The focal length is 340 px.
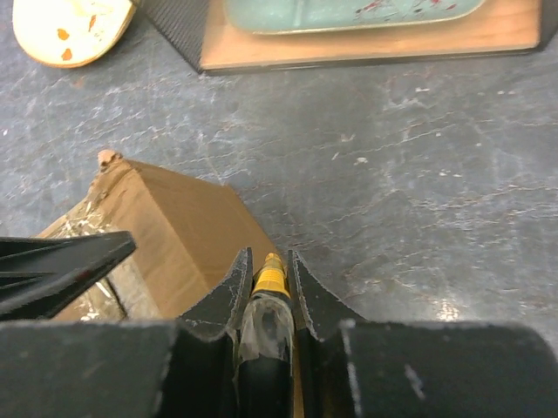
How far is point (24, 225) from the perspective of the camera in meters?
0.403

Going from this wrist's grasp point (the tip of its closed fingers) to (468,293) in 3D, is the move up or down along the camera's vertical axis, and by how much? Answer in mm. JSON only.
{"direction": "down", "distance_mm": 42}

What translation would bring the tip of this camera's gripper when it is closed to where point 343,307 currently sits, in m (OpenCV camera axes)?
(0.019, 0.004, -0.063)

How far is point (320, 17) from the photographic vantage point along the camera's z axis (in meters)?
0.288

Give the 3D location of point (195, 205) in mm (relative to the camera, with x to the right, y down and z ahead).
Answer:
(-54, -3, 224)

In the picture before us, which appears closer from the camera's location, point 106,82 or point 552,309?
point 552,309

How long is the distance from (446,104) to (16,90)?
1.686ft

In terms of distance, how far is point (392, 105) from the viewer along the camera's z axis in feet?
0.950

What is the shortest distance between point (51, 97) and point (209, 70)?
225 mm

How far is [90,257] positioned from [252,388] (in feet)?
0.291

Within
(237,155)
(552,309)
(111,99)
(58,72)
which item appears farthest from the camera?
(58,72)

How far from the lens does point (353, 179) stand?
291 millimetres

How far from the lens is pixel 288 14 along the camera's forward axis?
299 mm

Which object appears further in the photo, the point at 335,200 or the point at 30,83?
the point at 30,83

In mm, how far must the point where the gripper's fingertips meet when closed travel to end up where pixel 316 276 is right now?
149

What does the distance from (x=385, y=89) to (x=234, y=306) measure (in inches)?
10.45

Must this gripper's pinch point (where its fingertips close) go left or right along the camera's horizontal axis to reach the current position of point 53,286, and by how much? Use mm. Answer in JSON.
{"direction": "left", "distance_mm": 73}

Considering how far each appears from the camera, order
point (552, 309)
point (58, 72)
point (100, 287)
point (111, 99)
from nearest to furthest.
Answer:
point (100, 287), point (552, 309), point (111, 99), point (58, 72)

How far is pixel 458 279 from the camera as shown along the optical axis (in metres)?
0.256

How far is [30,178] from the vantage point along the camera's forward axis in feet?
1.347

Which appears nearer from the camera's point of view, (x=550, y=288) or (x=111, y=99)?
(x=550, y=288)

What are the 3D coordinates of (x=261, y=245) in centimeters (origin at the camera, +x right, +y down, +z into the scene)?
(-1.3, 2.8, 27.4)

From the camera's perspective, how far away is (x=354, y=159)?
0.961 ft

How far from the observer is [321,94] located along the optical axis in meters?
0.311

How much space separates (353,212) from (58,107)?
0.377 metres

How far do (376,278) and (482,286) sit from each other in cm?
7.6

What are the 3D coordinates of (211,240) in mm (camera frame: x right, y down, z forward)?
(-40, 19, 205)
